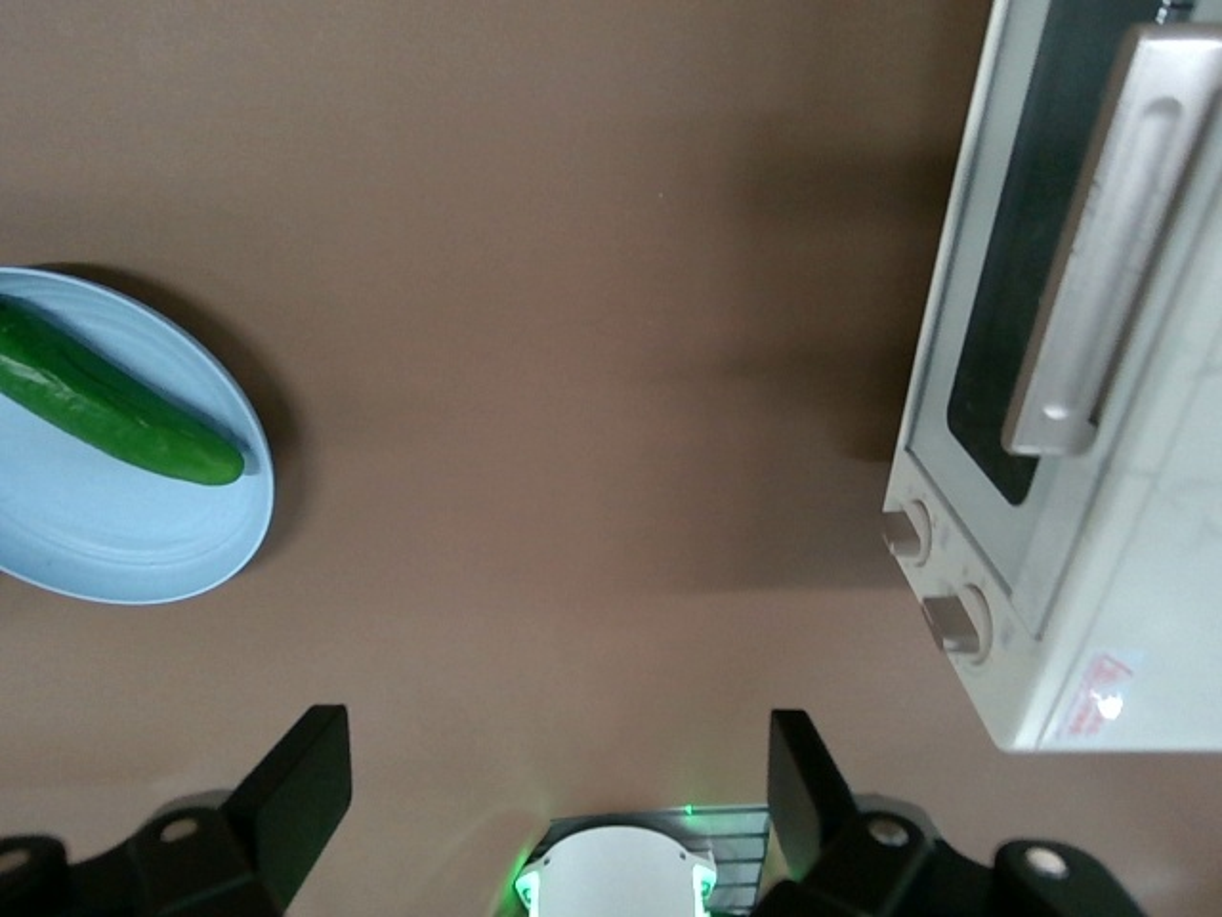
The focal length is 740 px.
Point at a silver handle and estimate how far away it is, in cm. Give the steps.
Pixel: (1112, 239)
Endpoints: (1066, 222), (1152, 254)
Size in pixels = sqrt((1152 - 1066)^2 + (254 - 222)^2) = 92 px
True size ≈ 2.7 cm
Depth = focal length * true size / size in pixels = 740 * 2.7 / 92 = 21.7 cm
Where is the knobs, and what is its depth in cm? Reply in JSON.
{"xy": [953, 625], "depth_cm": 34.5}
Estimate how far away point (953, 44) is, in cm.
36.4
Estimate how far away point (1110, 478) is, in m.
0.25
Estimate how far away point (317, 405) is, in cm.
45.1
